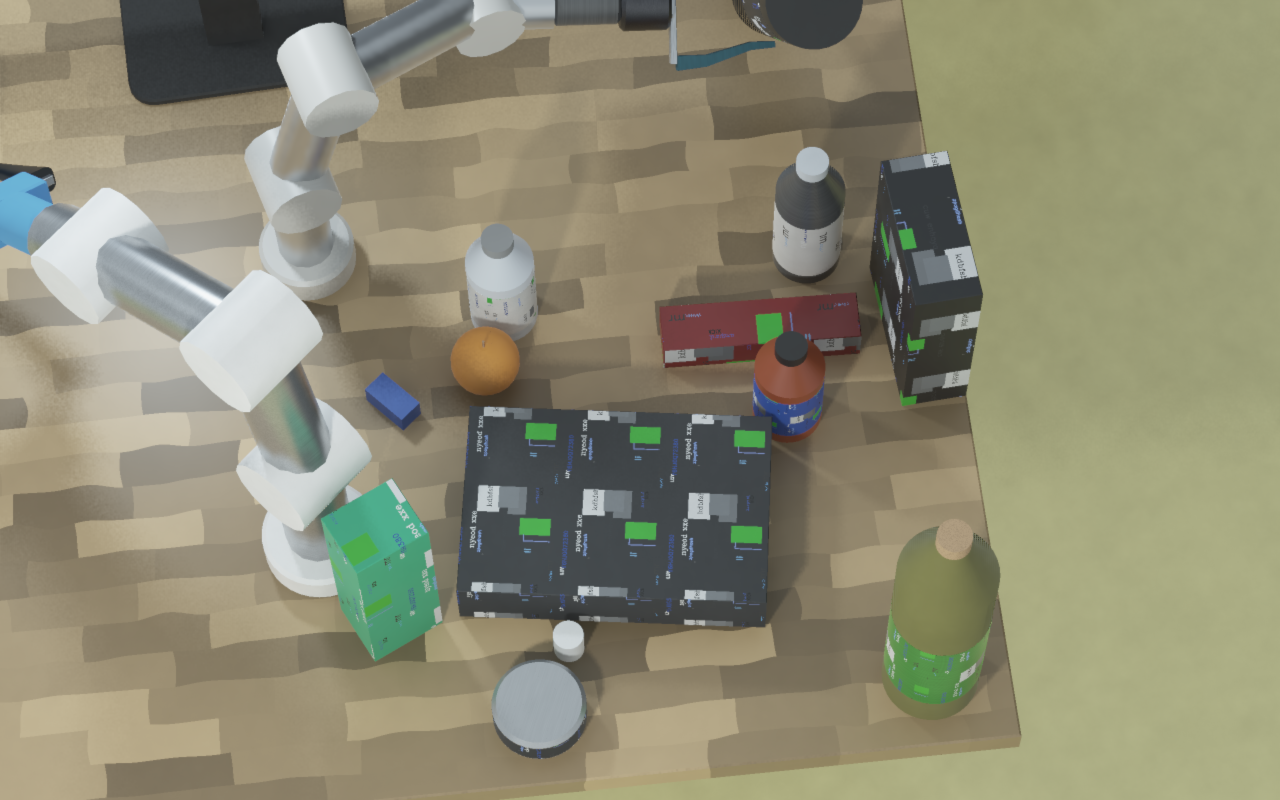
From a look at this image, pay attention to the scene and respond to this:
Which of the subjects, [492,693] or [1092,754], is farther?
[1092,754]

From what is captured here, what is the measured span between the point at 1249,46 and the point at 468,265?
65.46 inches

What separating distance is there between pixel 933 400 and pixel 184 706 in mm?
751

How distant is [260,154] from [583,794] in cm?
117.8

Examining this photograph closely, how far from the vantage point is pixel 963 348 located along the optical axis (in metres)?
3.178

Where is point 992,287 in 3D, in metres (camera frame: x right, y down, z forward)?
(0.444, -0.142, 4.383)

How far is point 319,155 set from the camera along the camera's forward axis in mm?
3128

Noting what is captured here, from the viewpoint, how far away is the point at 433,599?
10.229 ft

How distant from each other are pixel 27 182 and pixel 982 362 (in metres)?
1.568

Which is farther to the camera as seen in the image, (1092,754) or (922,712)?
(1092,754)

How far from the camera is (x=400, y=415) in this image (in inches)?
127.61

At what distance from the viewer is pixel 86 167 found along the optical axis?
3.388m

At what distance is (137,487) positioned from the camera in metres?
3.237

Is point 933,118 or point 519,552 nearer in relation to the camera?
point 519,552

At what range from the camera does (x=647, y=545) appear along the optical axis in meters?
3.142

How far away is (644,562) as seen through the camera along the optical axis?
10.284ft

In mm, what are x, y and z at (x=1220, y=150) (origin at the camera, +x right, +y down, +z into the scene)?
(745, -320, 4467)
